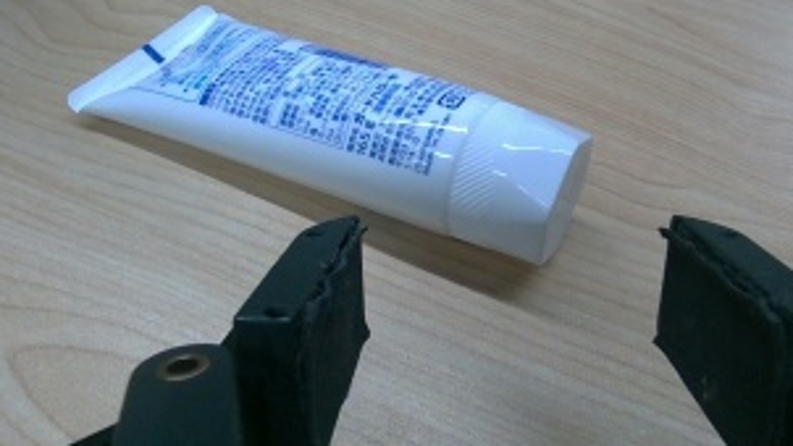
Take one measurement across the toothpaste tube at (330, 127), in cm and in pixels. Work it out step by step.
Actual span: about 3.7 cm
Endpoints: (311, 185), (353, 58)
Span in pixels = sqrt((353 - 311)^2 + (185 - 58)^2) = 134 px
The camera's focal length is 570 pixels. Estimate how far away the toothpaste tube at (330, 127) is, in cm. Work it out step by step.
Depth = focal length * actual span / span in pixels = 570 * 3.7 / 134 = 15.7 cm
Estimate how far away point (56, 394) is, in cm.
13.1
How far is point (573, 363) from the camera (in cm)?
14.4
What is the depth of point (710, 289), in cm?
8.6
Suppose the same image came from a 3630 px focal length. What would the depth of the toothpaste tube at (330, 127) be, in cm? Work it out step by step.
Depth = focal length * actual span / span in pixels = 3630 * 3.7 / 134 = 100.2 cm
